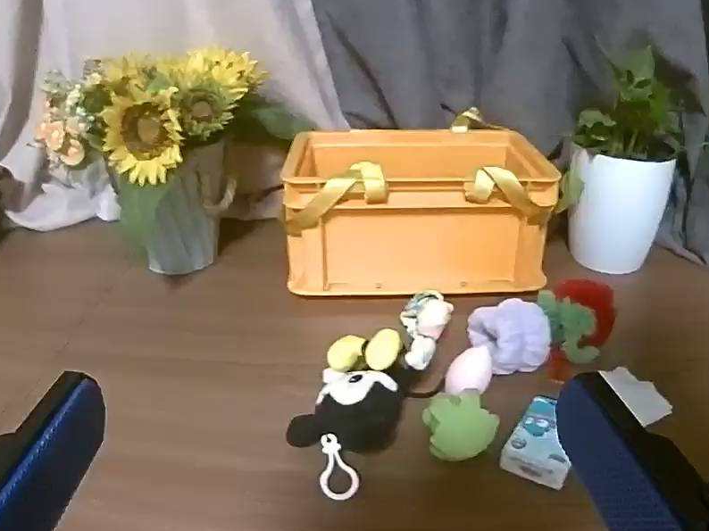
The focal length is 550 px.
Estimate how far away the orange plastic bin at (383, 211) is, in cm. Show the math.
Physical size: about 28.0 cm
Edges: (283, 214), (552, 210)
Size in the image = sqrt((552 - 283)^2 + (214 - 210)^2) = 269 px
Depth = focal length * physical size / size in the image = 550 * 28.0 / 269 = 57.2 cm
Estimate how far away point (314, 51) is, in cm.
75.6
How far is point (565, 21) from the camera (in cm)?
70.4
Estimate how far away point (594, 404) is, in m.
0.089
